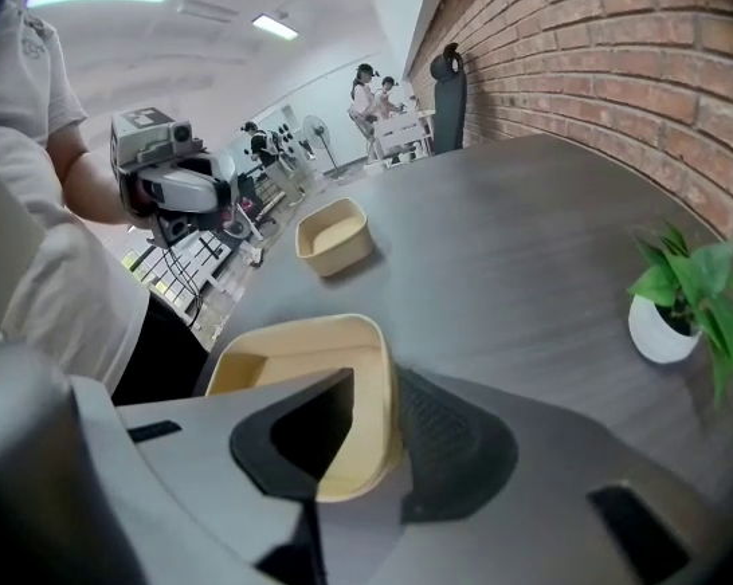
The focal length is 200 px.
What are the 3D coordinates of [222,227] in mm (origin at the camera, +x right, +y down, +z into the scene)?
(-169, -72, 201)

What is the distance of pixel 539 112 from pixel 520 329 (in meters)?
0.741

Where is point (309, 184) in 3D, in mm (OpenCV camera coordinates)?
(-1296, -2371, 4035)

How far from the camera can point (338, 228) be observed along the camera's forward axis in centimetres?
38.0

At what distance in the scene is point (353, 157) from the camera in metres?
3.997

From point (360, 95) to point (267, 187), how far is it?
9.320 feet

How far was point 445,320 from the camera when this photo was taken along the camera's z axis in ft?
0.588

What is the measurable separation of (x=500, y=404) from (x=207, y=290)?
3861mm

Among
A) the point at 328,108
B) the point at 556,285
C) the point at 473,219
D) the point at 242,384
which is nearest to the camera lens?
the point at 556,285

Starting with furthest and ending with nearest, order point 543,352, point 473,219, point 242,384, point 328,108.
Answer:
1. point 328,108
2. point 473,219
3. point 242,384
4. point 543,352

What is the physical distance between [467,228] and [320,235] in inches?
10.72

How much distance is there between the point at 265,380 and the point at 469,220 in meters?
0.317

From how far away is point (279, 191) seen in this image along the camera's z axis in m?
3.889

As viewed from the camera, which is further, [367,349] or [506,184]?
[506,184]

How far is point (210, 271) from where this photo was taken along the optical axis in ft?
10.157

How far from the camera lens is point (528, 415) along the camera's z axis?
0.341ft

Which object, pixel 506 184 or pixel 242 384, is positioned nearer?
pixel 242 384

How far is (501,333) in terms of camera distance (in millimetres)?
148

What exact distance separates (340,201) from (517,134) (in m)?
0.782

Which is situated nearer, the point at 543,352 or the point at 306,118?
the point at 543,352

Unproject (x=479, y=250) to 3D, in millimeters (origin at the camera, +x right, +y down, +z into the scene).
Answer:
(133, -48, 212)

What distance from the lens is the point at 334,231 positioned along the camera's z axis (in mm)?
376

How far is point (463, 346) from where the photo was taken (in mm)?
156
